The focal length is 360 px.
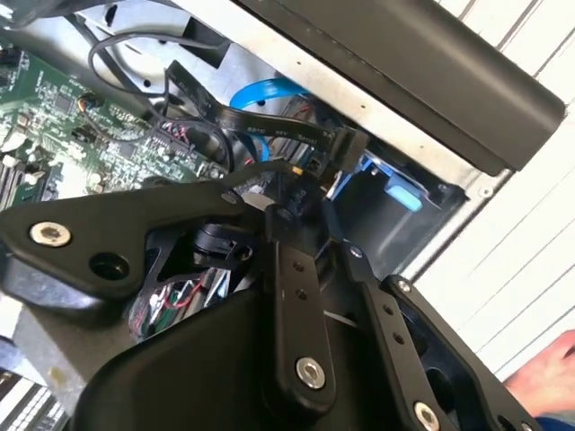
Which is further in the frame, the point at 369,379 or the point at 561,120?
the point at 561,120

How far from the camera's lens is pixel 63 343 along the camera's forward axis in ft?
0.21

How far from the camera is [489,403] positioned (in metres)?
0.08

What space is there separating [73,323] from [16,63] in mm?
296

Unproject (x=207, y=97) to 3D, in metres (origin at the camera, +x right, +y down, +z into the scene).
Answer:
(-0.026, -0.039, 0.119)

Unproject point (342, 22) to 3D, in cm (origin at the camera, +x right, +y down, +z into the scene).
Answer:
(1.9, -6.5, 11.9)

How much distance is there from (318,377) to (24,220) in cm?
6.5

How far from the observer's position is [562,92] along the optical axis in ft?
0.93

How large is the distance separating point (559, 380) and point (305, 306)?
0.63m

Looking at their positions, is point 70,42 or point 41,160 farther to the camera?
point 41,160

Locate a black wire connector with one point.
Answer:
(289, 184)

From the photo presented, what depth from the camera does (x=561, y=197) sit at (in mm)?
317

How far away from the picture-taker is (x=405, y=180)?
0.16 metres

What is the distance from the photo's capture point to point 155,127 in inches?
11.09

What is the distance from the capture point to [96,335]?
67 millimetres

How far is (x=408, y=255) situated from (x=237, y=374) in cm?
12.1

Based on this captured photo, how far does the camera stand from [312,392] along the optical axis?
63mm
